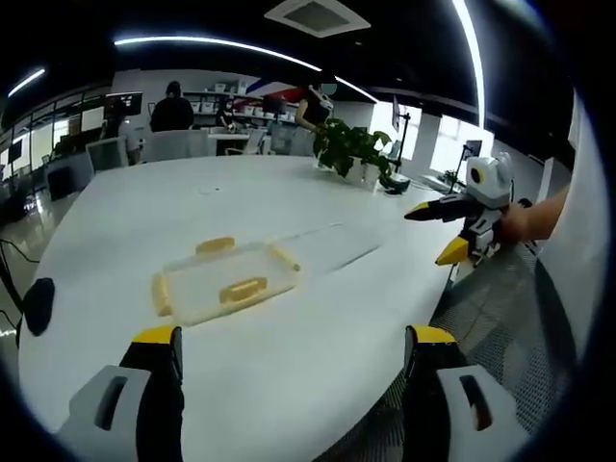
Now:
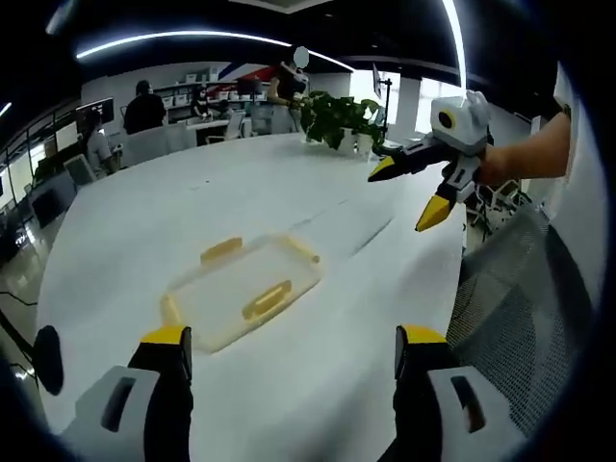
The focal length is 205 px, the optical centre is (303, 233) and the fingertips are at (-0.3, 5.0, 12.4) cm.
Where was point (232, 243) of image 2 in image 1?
[225, 242]
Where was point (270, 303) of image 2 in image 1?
[245, 293]
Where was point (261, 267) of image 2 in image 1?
[246, 266]
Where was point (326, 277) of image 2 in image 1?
[303, 285]
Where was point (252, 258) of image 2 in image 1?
[240, 258]
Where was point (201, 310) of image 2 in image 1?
[187, 291]
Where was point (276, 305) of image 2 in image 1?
[251, 297]
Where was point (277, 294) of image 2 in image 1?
[252, 286]
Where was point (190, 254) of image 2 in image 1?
[186, 245]
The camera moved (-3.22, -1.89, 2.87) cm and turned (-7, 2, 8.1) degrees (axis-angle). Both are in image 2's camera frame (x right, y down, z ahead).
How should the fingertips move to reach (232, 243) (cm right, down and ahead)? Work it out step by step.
Match in image 1: (225, 242)
Lens distortion: too large to triangulate
Depth by eye ≈ 25.0 cm
Right of the camera ≈ -9.1 cm
Down from the camera ≈ 1.3 cm
Offset = (right, down, depth) − fingertips = (-9.1, 1.3, 25.0) − (-0.3, 5.0, 12.4) = (-8.8, -3.7, 12.6) cm
Would the fingertips close on that exact spot? no
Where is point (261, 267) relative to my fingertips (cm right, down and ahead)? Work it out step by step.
Match in image 1: (246, 266)
Lens distortion: small
With the camera's turn undone = (246, 266) rotated by (7, -2, -8.1) degrees = (243, 249)
Parallax in x = 243 − 261 = -18 px
Pixels from centre = 243 − 303 = -60 px
Depth = (focal length × move right − pixels from centre × move ahead) ÷ parallax = (205 × (-3.22) − (-60) × 2.87) ÷ (-18) = (-660.1 − (-172.2)) ÷ (-18) = -487.9 ÷ (-18) = 27.1 cm
Right of the camera ≈ -5.8 cm
Down from the camera ≈ 4.5 cm
Offset = (right, down, depth) − fingertips = (-5.8, 4.5, 27.1) − (-0.3, 5.0, 12.4) = (-5.5, -0.5, 14.7) cm
Would the fingertips close on that exact spot? no
